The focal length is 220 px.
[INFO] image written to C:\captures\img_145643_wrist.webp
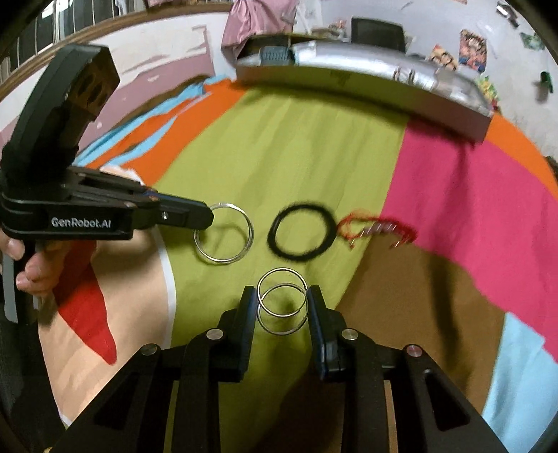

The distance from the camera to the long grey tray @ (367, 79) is 17.4 cm.
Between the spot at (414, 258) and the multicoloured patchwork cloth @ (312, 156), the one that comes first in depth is the spot at (414, 258).
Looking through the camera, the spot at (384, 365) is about 6.1 cm away.
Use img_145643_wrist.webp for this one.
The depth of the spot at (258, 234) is 19.8 cm.
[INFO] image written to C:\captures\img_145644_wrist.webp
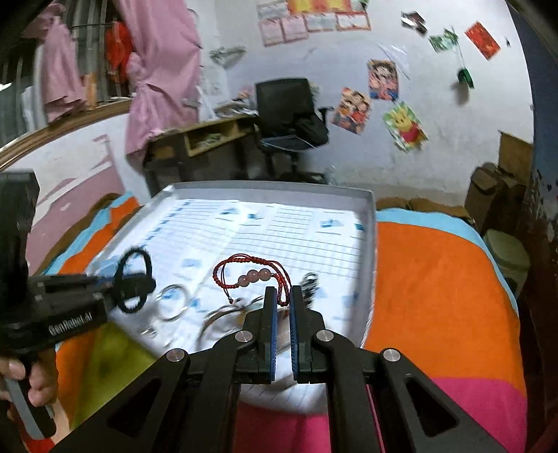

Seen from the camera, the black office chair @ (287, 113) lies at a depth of 155.5 cm.
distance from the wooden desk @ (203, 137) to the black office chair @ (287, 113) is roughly 76.4 cm
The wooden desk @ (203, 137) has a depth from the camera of 111.9 cm.
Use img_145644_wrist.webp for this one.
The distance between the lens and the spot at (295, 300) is 9.5 cm.
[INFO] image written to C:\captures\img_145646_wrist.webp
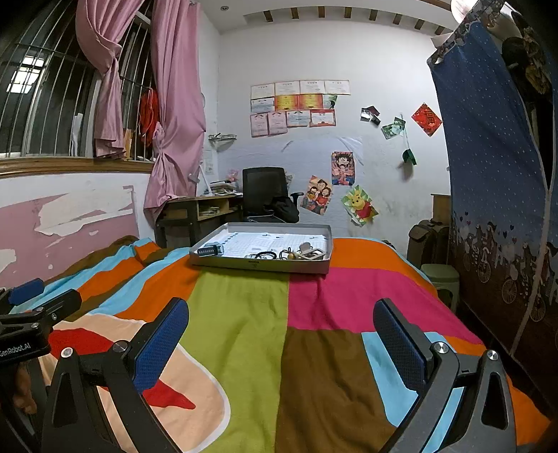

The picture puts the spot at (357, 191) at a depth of 226.1 cm.
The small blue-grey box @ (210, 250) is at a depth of 49.1 cm.
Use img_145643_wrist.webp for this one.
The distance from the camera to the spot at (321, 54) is 37.7 cm.
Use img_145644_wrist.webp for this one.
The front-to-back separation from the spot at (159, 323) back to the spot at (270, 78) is 147.9 cm.
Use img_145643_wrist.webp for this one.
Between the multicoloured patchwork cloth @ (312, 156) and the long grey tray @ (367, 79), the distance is 10.5 cm.
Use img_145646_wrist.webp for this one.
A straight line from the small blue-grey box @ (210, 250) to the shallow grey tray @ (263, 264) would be 12.9 cm long.
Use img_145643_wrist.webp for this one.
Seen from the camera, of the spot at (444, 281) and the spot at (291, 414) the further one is the spot at (444, 281).
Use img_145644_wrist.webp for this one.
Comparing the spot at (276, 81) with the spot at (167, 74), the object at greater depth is the spot at (276, 81).
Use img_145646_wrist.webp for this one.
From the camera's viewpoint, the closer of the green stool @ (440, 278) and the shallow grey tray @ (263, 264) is the shallow grey tray.
